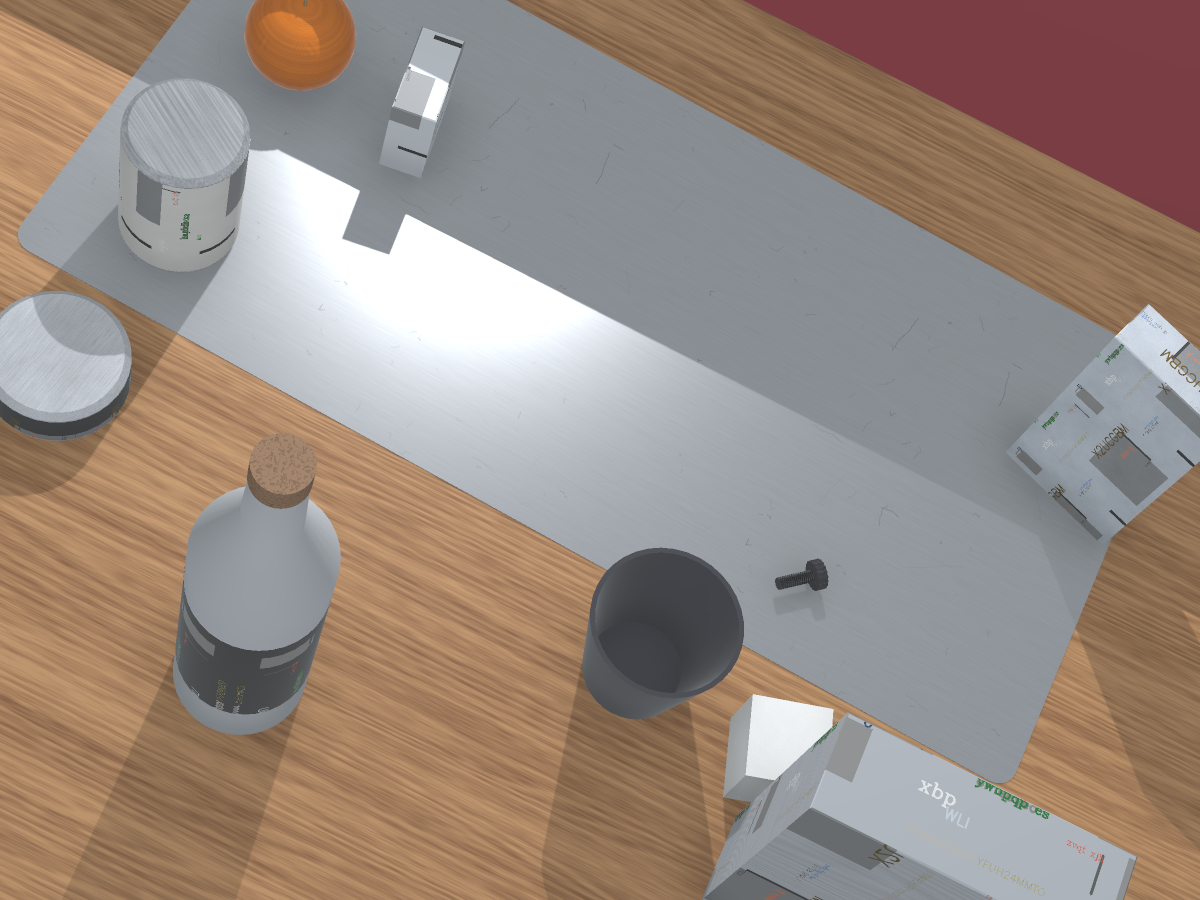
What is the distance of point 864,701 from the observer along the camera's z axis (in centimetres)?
131.8

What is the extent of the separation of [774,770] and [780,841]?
0.403 feet

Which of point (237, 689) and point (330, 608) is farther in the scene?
point (330, 608)

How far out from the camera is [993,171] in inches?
59.07

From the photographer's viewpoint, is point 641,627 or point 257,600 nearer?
point 257,600

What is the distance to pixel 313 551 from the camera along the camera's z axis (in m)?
1.048

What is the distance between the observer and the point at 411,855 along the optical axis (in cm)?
122.1

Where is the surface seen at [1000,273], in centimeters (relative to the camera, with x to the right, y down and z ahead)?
(27.1, -11.9, 146.7)

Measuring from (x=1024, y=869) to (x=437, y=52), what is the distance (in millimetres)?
623

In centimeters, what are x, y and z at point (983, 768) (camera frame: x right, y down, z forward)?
(23.3, 19.3, 131.7)

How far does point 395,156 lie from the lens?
4.540ft

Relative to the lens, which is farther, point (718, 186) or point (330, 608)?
point (718, 186)

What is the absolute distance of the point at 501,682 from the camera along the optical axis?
127.4 cm

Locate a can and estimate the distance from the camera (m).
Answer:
(182, 174), 1.239 m

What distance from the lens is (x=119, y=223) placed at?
132.9 centimetres

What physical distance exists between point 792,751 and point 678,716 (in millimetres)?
80

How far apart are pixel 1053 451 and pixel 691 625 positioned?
0.889 feet

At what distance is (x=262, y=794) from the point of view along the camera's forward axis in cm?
121.7

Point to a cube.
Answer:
[769, 742]
